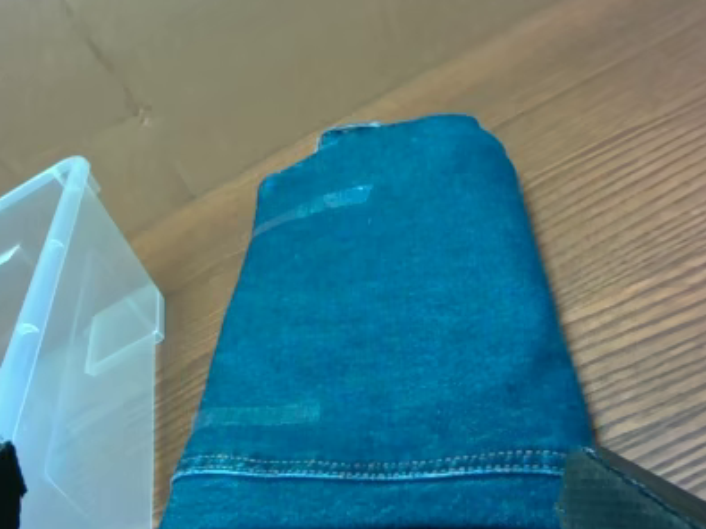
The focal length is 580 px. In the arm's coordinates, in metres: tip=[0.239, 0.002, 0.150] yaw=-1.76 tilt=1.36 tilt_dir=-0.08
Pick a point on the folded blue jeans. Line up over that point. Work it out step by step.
Folded blue jeans: at (385, 338)
Spot straight below the gripper: below the image
Offset right in the image ≈ -0.012 m
Offset up in the image ≈ 0.143 m
Image right, in the arm's axes = (cos(yaw), sin(yaw)) = (cos(-1.76), sin(-1.76)) = (-0.188, -0.982)
Image up, in the arm's axes = (-sin(yaw), cos(yaw)) = (0.982, -0.188)
Move = offset right * image right + offset up * image up = -0.012 * (-0.188, -0.982) + 0.143 * (0.982, -0.188) = (0.143, -0.015) m
Target = tip + move = (0.239, 0.002) + (0.143, -0.015) = (0.382, -0.013) m
Length of the move = sqrt(0.143^2 + (-0.015)^2) = 0.144 m
Lined up before moving (within 0.02 m)? 0.144 >= 0.02, so no
